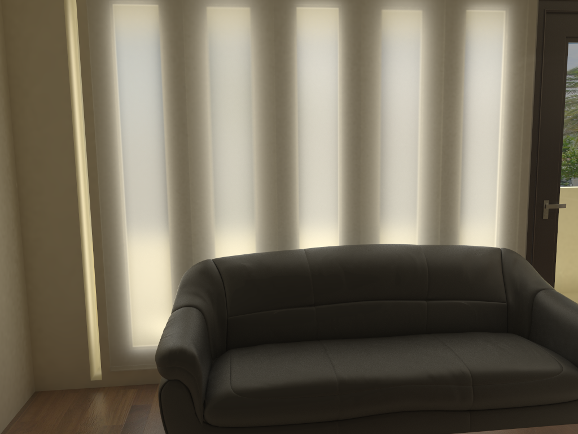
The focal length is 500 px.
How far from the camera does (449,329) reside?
299 cm

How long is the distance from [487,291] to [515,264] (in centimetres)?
30

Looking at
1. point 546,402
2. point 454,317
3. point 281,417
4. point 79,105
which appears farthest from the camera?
point 79,105

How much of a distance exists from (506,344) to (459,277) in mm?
463

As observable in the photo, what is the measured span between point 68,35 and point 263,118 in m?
1.27

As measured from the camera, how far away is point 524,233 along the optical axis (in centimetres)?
345

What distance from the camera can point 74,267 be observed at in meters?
3.15

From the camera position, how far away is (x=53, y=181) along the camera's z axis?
307 cm

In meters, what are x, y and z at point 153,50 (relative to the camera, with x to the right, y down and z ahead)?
(-0.82, -1.01, 3.02)

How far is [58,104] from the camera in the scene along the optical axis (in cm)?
302

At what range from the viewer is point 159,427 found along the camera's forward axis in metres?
2.78

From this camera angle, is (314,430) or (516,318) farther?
(516,318)

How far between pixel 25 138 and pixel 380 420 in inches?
101

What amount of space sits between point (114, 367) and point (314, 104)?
2.13 meters

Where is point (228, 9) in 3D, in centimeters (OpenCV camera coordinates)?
(-37, -126, 304)

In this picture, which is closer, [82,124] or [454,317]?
[454,317]

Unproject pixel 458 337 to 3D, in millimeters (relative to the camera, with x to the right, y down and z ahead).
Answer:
(951, 676, 2806)

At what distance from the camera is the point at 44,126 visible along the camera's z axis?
3.02m

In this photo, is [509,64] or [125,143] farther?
[509,64]

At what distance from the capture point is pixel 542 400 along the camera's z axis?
96.5 inches

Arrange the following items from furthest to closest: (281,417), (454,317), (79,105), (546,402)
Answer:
(79,105)
(454,317)
(546,402)
(281,417)

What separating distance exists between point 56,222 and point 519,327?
2.91 metres

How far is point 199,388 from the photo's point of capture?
2.25 metres
